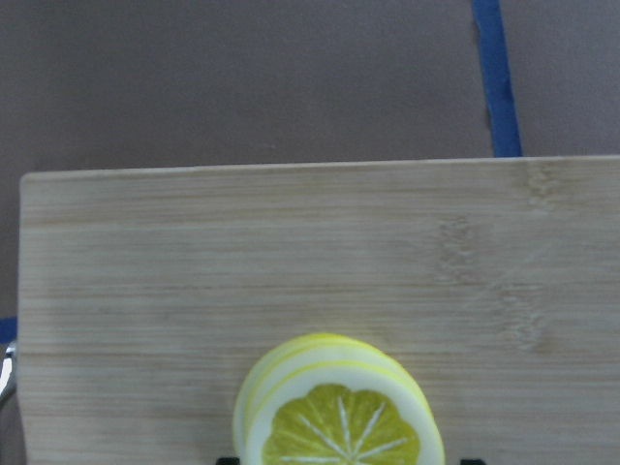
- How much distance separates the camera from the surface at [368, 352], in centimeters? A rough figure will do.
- ~13 centimeters.
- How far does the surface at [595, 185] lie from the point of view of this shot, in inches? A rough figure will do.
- ~6 inches.
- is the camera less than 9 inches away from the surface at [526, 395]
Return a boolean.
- True
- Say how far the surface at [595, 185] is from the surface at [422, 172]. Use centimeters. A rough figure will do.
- ~6 centimeters.
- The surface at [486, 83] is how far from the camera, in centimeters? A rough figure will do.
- ~17 centimeters.
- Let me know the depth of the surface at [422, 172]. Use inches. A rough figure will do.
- ~6 inches.
